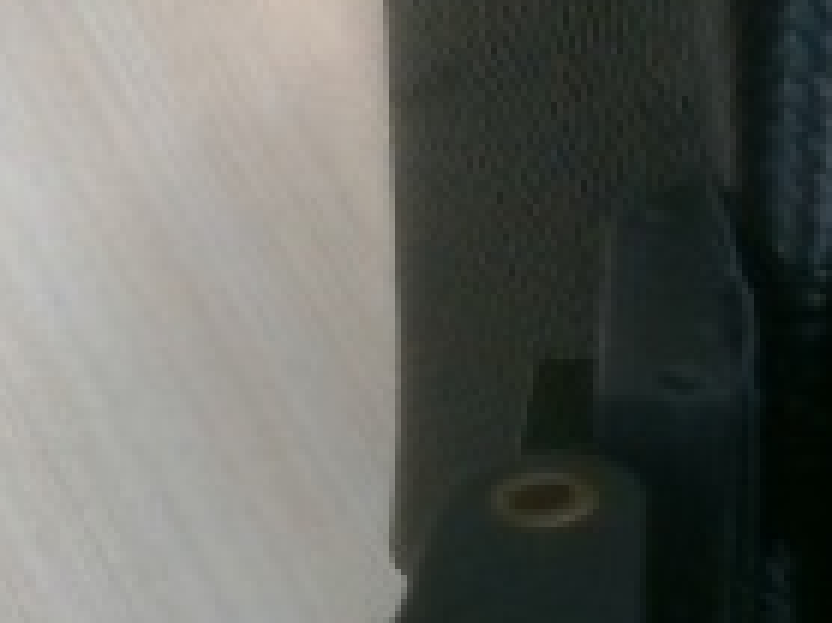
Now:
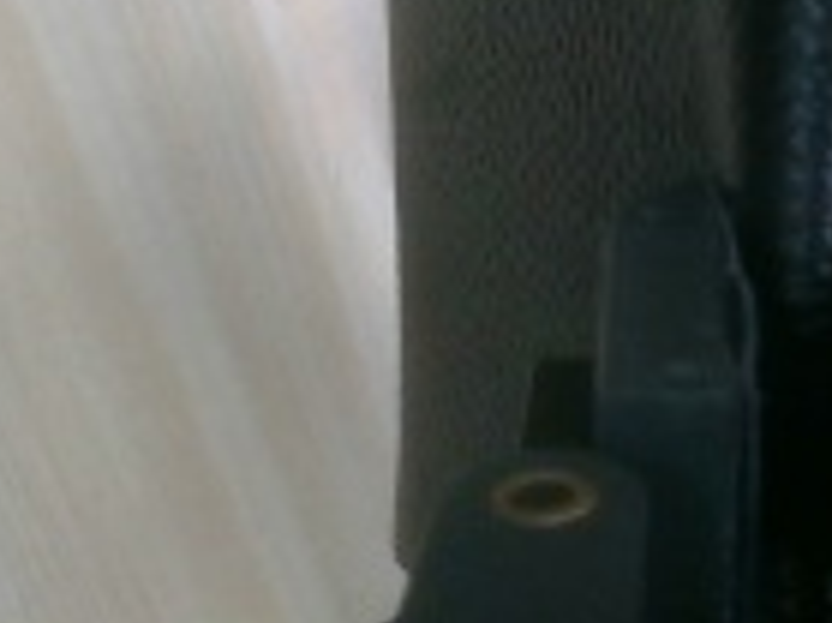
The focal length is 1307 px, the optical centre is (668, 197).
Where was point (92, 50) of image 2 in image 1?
hidden
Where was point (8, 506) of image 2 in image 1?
hidden
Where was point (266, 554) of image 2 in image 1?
out of view
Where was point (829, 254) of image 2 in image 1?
on the gripper
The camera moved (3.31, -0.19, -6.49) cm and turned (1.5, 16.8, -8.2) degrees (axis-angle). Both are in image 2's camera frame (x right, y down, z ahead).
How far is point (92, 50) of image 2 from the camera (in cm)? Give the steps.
In image 1: hidden, so can't triangulate
Depth by eye ≈ 26.4 cm
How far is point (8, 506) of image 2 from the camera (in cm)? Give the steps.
In image 1: hidden, so can't triangulate
Depth by eye ≈ 25.3 cm
